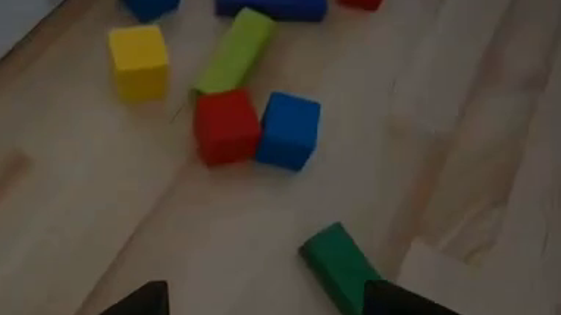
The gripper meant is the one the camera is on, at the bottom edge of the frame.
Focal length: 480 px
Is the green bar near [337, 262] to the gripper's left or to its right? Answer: It's right for the green bar near [337, 262].
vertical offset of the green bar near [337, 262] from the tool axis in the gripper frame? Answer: Go 2.0 inches down.
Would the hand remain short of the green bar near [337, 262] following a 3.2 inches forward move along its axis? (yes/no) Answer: Yes.
